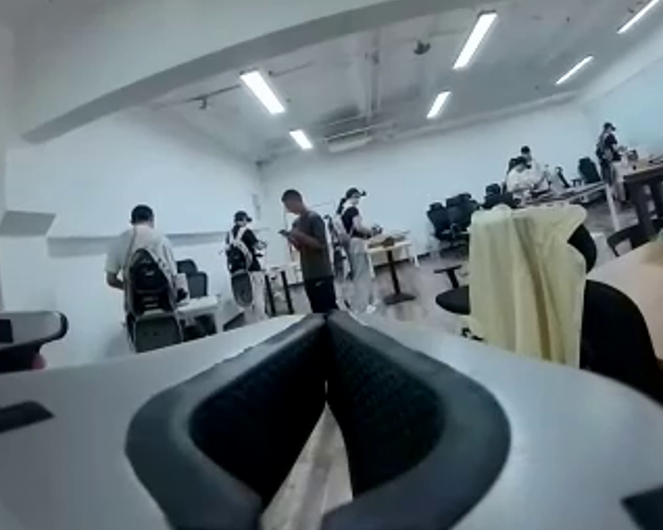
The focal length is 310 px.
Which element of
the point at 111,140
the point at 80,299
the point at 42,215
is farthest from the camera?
the point at 111,140

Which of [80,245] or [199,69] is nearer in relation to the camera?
[199,69]

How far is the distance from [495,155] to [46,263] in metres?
6.53

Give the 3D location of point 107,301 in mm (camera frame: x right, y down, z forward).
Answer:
(-1952, 430, 2565)

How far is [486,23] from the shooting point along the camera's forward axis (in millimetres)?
2526

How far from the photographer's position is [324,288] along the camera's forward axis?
2.81 meters

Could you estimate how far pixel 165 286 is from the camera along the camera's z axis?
2.04 m

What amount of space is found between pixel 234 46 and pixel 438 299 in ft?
7.11

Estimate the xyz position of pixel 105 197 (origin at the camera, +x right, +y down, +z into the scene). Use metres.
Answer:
(-2.157, -0.517, 2.612)

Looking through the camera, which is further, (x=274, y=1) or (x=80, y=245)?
(x=80, y=245)

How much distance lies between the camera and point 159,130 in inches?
140.15

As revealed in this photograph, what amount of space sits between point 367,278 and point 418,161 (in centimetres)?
265.4

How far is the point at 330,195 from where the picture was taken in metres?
5.74

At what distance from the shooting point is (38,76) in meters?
1.45

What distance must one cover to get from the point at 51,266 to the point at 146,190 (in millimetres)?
1525

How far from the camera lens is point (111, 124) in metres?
2.69

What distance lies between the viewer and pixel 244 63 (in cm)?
147.8

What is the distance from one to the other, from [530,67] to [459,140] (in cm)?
217.5

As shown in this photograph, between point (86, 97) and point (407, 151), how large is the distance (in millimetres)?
5115

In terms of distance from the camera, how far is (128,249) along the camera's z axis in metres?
2.02

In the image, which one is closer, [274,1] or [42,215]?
[274,1]

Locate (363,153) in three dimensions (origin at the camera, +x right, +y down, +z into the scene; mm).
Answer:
(606, -2020, 5553)

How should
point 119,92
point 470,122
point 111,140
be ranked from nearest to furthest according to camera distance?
point 119,92 → point 111,140 → point 470,122
